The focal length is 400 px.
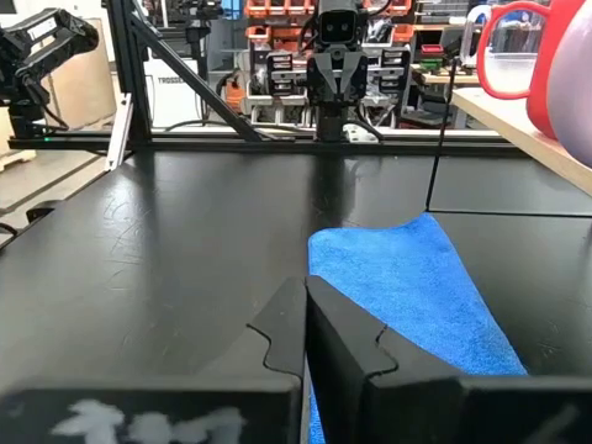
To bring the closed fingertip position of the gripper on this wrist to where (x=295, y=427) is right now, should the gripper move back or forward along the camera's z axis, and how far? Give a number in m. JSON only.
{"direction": "back", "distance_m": 0.073}

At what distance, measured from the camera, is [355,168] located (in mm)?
654

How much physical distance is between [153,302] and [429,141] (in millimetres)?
584

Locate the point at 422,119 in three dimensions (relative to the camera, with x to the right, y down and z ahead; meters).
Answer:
(0.930, -0.765, 3.057)

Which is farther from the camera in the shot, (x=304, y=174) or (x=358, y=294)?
(x=304, y=174)

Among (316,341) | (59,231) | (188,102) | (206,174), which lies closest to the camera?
(316,341)

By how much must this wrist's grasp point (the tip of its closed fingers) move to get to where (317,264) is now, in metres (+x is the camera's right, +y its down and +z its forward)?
(0.019, 0.022, 0.284)

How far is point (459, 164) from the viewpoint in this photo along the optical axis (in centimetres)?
67.3

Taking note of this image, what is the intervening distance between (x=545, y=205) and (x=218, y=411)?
1.957 feet

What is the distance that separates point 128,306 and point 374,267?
228 millimetres

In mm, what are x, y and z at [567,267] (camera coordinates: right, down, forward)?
(263, 44, 409)

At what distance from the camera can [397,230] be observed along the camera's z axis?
1.491ft

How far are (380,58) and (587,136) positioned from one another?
425 millimetres

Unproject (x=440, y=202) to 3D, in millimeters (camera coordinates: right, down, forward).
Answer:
(187, -25, 537)

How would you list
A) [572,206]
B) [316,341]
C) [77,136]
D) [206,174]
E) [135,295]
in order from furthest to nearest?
[77,136], [206,174], [572,206], [135,295], [316,341]

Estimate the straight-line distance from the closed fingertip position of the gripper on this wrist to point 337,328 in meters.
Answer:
0.036

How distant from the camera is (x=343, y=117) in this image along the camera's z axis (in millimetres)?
711

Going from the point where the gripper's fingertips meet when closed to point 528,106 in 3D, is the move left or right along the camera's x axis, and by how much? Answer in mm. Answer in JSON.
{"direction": "right", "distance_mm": 150}

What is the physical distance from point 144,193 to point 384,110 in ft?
6.734

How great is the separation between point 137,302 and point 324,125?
0.485m

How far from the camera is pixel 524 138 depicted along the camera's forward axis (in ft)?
0.940

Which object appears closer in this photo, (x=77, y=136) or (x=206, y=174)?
(x=206, y=174)

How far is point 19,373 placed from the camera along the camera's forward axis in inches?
10.62

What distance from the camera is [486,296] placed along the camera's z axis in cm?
36.3

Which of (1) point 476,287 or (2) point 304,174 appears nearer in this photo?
(1) point 476,287

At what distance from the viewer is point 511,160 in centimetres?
69.4

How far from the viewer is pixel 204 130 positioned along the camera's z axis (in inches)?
30.73
